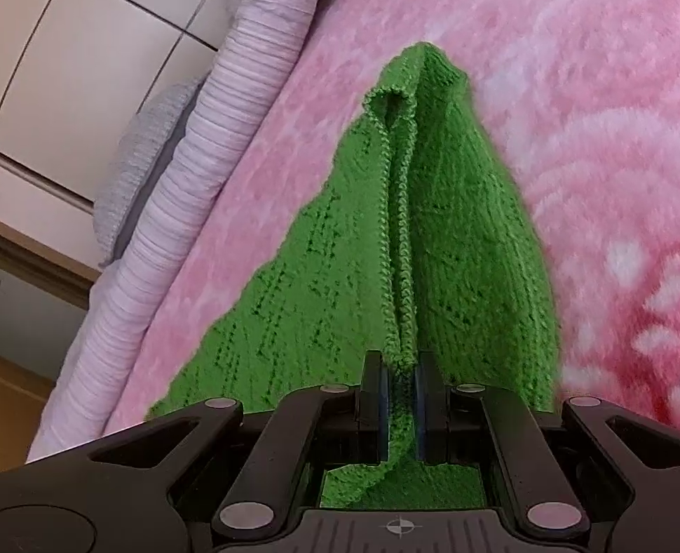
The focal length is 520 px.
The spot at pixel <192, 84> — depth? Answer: Roughly 95.7 centimeters from the viewpoint.
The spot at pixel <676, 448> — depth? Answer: Roughly 6.6 centimeters from the viewpoint.
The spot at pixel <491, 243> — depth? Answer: Roughly 18.0 centimeters from the viewpoint.
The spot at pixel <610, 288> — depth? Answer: Roughly 16.4 centimeters from the viewpoint.
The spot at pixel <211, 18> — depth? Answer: Roughly 193.8 centimeters from the viewpoint.
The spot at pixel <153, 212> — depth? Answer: Roughly 88.0 centimeters from the viewpoint.
